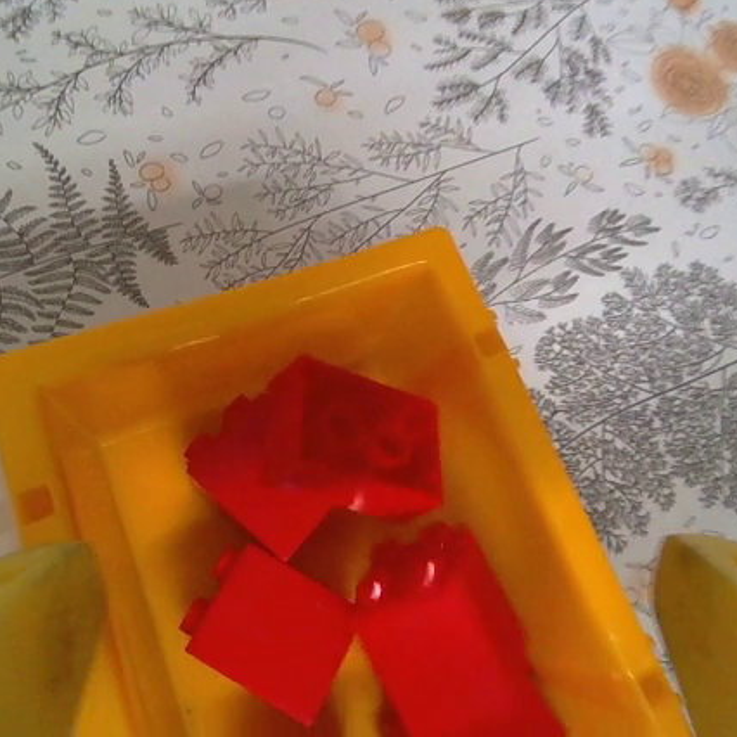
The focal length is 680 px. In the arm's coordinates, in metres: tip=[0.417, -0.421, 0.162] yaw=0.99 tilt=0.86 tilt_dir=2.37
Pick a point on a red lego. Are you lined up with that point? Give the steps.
Red lego: at (275, 632)
Where the gripper would land if lowered vertically: (298, 584)
Gap right in the picture ≈ -0.006 m
Gap up in the picture ≈ -0.012 m
Picture right, in the arm's axes = (cos(yaw), sin(yaw)) = (cos(0.99), sin(0.99)) = (0.549, 0.836)
Picture up, in the arm's axes = (-sin(yaw), cos(yaw)) = (-0.836, 0.549)
Move = gap right × picture right + gap up × picture up = -0.006 × (0.549, 0.836) + (-0.012) × (-0.836, 0.549) = (0.007, -0.012) m
New position = tip + move = (0.417, -0.421) + (0.007, -0.012) = (0.424, -0.433) m
Distance to move = √(0.007² + (-0.012)²) = 0.014 m
Lined up (within 0.02 m)? 0.014 < 0.02, so yes
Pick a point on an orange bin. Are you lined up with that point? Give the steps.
Orange bin: at (99, 409)
Where the gripper would land if lowered vertically: (298, 584)
Gap right in the picture ≈ -0.055 m
Gap up in the picture ≈ 0.042 m
Picture right, in the arm's axes = (cos(yaw), sin(yaw)) = (cos(0.99), sin(0.99)) = (0.549, 0.836)
Picture up, in the arm's axes = (-sin(yaw), cos(yaw)) = (-0.836, 0.549)
Move = gap right × picture right + gap up × picture up = -0.055 × (0.549, 0.836) + 0.042 × (-0.836, 0.549) = (-0.065, -0.023) m
New position = tip + move = (0.417, -0.421) + (-0.065, -0.023) = (0.352, -0.444) m
Distance to move = √((-0.065)² + (-0.023)²) = 0.069 m
Lined up (within 0.02 m)? 0.069 ≥ 0.02, so no
